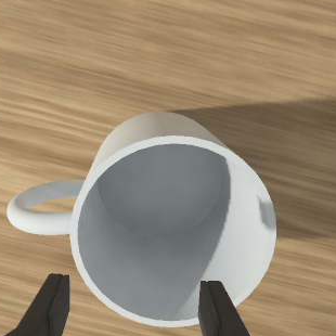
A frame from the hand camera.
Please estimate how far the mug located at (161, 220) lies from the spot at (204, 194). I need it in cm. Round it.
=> 3 cm
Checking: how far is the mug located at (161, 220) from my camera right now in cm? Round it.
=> Approximately 25 cm.
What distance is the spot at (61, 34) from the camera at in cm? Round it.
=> Depth: 22 cm.
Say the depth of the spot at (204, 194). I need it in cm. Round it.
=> It's roughly 25 cm from the lens.
